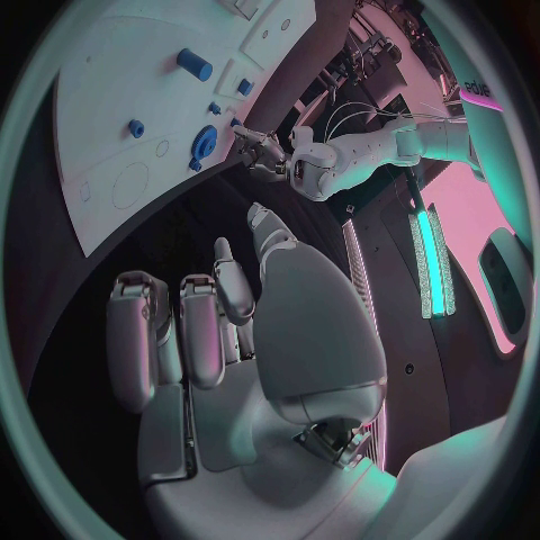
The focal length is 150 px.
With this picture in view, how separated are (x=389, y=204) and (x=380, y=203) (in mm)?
230

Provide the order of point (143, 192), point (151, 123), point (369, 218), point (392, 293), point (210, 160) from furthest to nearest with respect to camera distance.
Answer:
point (369, 218) → point (392, 293) → point (210, 160) → point (143, 192) → point (151, 123)

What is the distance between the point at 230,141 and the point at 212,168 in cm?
8.3

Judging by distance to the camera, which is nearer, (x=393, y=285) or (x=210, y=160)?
(x=210, y=160)

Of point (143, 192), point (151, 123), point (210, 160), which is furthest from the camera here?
point (210, 160)

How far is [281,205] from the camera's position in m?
1.28

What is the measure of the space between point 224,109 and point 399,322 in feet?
5.90

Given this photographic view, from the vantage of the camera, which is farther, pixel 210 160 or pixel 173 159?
pixel 210 160

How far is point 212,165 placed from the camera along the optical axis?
1.191 ft

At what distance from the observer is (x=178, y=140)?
7.23 inches

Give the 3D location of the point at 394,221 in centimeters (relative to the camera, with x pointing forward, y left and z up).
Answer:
(171.1, -187.8, 57.1)

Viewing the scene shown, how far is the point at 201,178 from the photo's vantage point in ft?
1.22

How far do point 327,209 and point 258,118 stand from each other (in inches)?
102.75

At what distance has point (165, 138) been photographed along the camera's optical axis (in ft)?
0.52

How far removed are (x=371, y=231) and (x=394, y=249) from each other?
1.980 ft

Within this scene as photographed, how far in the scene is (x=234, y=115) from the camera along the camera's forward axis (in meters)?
0.27

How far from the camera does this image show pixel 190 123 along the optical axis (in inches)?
7.10

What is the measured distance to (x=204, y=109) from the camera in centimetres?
18.2

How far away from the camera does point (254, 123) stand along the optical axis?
39.1cm

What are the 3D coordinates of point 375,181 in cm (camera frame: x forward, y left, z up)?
(228.6, -209.7, 135.3)

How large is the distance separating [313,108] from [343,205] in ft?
5.86

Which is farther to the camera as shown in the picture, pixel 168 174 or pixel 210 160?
pixel 210 160

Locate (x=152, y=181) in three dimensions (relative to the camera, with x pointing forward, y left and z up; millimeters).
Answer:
(193, 185, 116)
